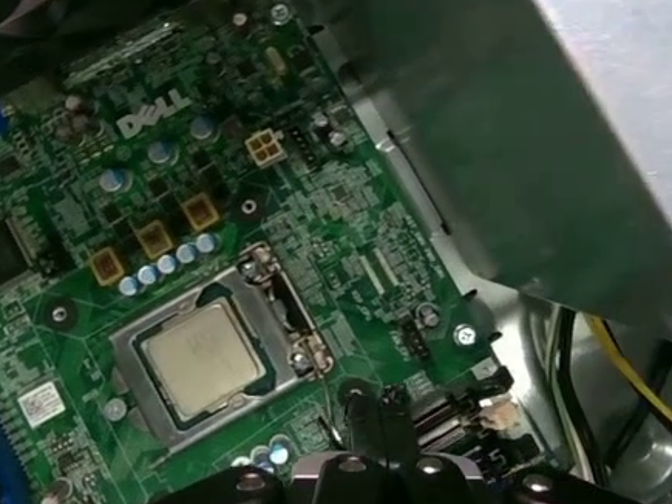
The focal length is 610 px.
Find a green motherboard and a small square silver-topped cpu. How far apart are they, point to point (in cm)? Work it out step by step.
Green motherboard: pixel (184, 245), depth ≈ 21.3 cm
Small square silver-topped cpu: pixel (203, 359), depth ≈ 20.5 cm
Difference across the image ≈ 3.8 cm
Depth difference = 21.3 − 20.5 = 0.8 cm
Straight-line distance = √(difference across the image² + depth difference²) = √(3.8² + 0.8²) = 3.9 cm
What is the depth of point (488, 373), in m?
0.214
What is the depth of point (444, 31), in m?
0.118
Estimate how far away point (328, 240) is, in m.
0.217
